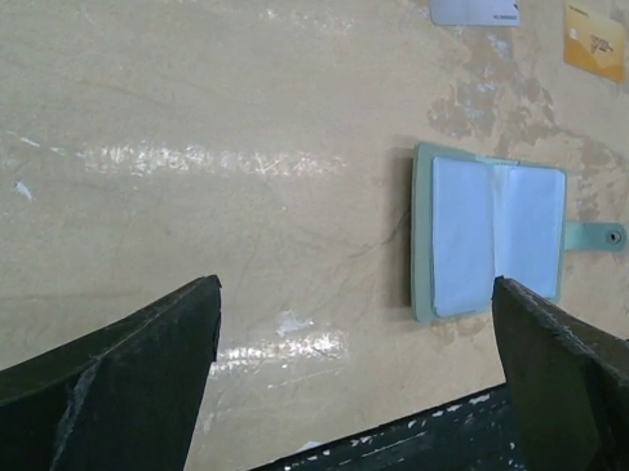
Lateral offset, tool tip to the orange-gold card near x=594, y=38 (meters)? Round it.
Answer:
right: 0.19 m
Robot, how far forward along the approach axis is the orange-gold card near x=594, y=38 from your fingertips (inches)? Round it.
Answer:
about 12 in
